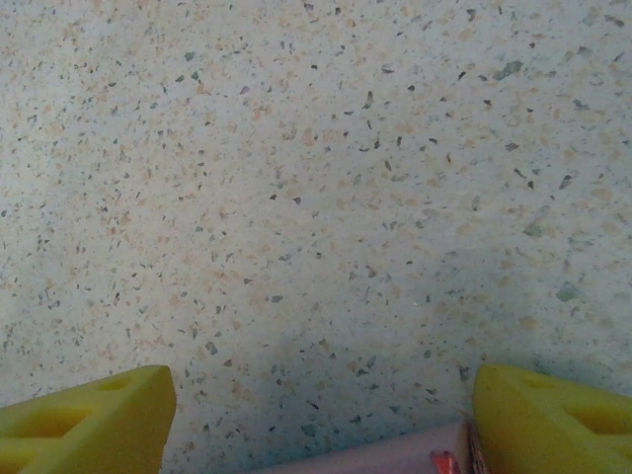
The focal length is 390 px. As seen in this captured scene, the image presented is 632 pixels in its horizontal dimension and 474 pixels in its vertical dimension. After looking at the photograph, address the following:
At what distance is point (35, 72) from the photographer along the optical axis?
0.173 m

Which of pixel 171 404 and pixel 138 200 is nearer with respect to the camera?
pixel 171 404

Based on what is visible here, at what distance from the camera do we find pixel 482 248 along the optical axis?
10.2cm

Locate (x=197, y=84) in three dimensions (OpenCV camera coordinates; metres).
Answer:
(-0.044, -0.057, 0.140)

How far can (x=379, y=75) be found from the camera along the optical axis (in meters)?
0.117

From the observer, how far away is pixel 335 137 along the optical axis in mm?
120

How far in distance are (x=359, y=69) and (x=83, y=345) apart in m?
0.140

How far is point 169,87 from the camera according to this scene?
14.5 cm

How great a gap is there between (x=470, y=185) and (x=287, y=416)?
0.085 meters

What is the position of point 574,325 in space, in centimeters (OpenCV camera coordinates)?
(6.2, 2.0, 9.3)

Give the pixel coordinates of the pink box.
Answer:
(375, 461)

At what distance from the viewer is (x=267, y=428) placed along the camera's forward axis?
0.382 ft

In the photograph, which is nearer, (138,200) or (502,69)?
(502,69)

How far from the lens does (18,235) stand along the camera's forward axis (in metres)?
0.164

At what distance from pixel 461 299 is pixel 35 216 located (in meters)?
0.171

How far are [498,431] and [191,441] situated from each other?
0.307 ft

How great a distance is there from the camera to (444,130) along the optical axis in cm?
10.9

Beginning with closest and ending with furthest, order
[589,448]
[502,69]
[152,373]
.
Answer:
[589,448] < [152,373] < [502,69]
